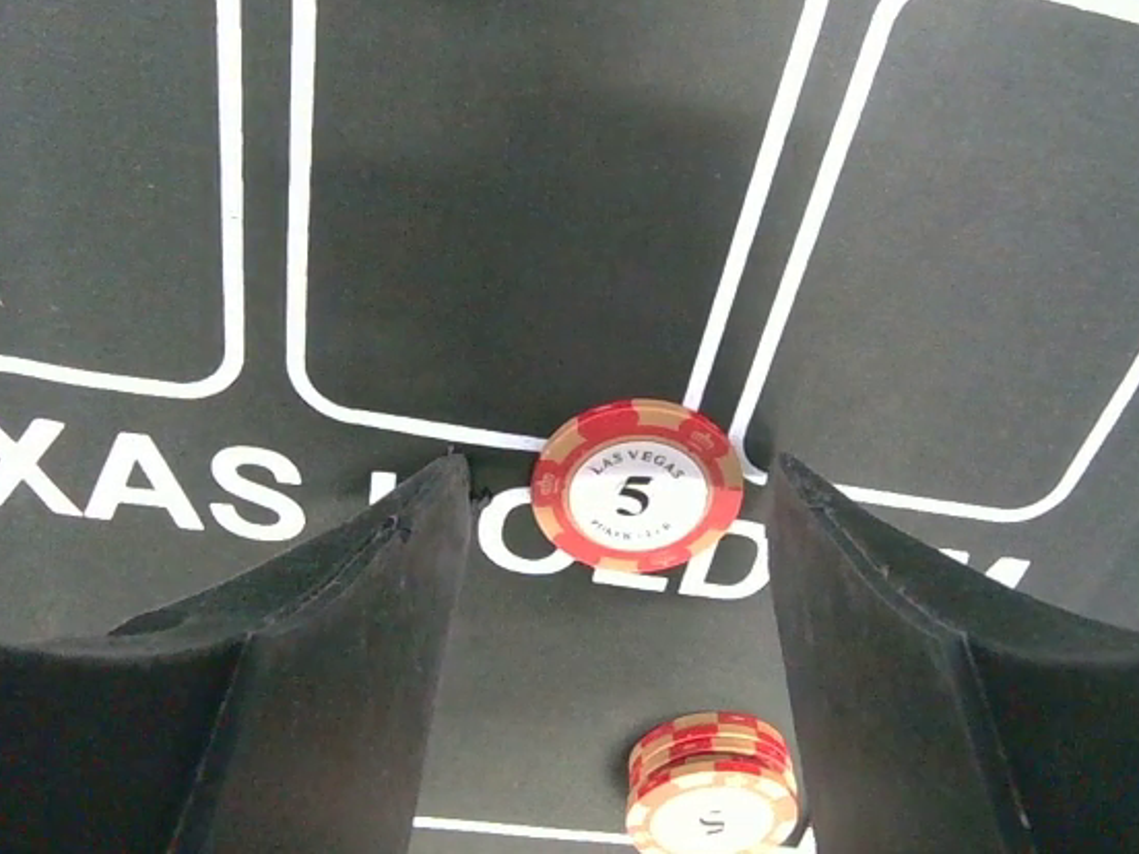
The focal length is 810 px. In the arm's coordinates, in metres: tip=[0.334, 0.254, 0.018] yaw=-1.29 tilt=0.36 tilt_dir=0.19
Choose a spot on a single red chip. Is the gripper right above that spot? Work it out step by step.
Single red chip: at (638, 485)
Spot straight below the gripper: (614, 473)
Gap right in the image: about 0.004 m
Gap up in the image: about -0.003 m
Image right, in the arm's axes = (cos(yaw), sin(yaw)) = (cos(-1.29), sin(-1.29)) = (0.277, -0.961)
Image up, in the arm's axes = (-sin(yaw), cos(yaw)) = (0.961, 0.277)
Move = gap right * image right + gap up * image up = 0.004 * (0.277, -0.961) + (-0.003) * (0.961, 0.277) = (-0.002, -0.005) m
Target = tip + move = (0.334, 0.254) + (-0.002, -0.005) = (0.332, 0.249) m
Distance to move = sqrt((-0.002)^2 + (-0.005)^2) = 0.005 m
Lined up (within 0.02 m)? 0.005 < 0.02, so yes
